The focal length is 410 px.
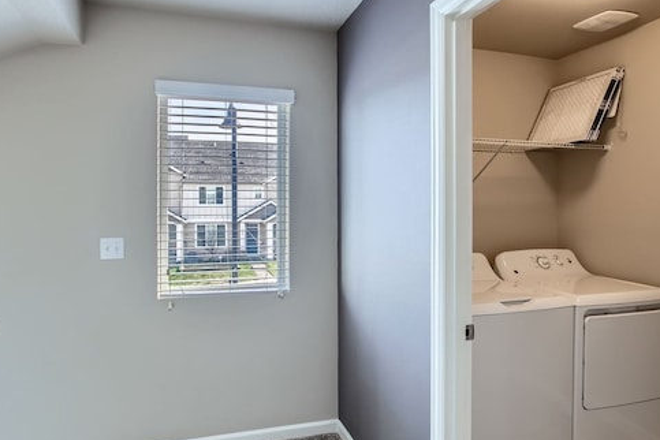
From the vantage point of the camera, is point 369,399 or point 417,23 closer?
point 417,23

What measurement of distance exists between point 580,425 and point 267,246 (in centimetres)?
181

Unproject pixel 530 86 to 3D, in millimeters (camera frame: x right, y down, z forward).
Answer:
(1394, -929, 2856)

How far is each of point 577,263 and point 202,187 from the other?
241cm

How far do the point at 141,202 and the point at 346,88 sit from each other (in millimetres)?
1317

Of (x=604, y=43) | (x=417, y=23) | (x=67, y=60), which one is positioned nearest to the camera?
(x=417, y=23)

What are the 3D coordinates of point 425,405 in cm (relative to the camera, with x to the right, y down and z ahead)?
(37, 72, 160)

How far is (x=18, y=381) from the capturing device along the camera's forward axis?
202 cm

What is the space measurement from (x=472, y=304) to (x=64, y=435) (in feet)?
7.03

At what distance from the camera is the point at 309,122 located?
2439 mm

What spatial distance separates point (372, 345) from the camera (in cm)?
206

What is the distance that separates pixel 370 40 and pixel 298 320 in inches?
63.7

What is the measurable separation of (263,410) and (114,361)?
878mm

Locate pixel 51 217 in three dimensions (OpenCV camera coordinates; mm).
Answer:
(-1436, -11, 2050)

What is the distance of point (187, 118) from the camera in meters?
2.21

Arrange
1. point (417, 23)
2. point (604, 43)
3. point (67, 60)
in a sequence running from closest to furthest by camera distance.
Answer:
1. point (417, 23)
2. point (67, 60)
3. point (604, 43)

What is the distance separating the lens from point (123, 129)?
2.15m

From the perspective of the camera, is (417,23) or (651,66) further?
(651,66)

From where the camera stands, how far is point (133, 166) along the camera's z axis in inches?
85.1

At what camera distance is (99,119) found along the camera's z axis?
2104mm

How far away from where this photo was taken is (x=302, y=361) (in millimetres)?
2473

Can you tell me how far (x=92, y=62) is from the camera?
6.83 ft

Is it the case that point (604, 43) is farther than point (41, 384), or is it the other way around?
point (604, 43)
